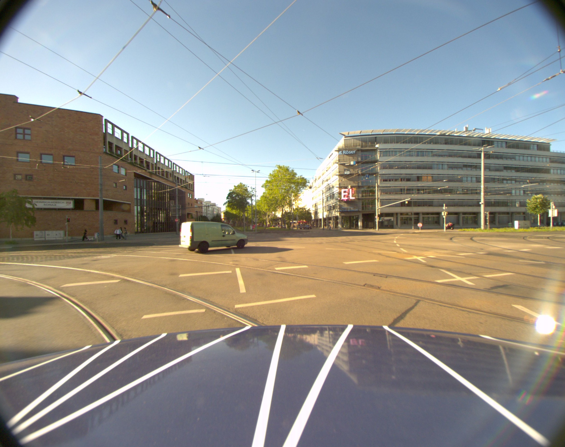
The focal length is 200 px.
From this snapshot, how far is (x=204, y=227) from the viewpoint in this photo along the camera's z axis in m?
11.3

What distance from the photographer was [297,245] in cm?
1581

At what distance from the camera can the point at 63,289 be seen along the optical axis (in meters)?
5.43

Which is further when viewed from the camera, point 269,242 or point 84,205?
point 84,205

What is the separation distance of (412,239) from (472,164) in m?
53.9

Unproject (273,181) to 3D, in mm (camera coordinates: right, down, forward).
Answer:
(-2941, -12651, 56834)

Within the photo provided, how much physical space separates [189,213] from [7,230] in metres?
43.1

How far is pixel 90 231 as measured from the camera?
3192cm

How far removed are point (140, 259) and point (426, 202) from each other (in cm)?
6128

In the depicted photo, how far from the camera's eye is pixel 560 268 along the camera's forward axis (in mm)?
6774

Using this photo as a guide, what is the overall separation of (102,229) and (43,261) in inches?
855

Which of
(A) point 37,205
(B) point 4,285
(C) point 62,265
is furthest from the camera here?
(A) point 37,205

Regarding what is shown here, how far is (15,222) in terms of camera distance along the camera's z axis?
24.7m

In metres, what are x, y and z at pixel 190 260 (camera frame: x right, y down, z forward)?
(-4.52, 1.66, 9.67)

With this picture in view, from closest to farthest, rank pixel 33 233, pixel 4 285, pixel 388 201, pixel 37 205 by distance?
pixel 4 285 < pixel 37 205 < pixel 33 233 < pixel 388 201

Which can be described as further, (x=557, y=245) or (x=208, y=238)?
(x=557, y=245)

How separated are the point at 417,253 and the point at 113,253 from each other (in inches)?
707

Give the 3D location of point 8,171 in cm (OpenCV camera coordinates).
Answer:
(-3984, -783, 2872)

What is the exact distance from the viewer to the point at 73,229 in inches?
1228

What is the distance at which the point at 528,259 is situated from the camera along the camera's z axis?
27.9 ft

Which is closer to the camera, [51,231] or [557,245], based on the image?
[557,245]

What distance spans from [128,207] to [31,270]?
37629mm

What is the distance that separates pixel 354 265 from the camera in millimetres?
7784
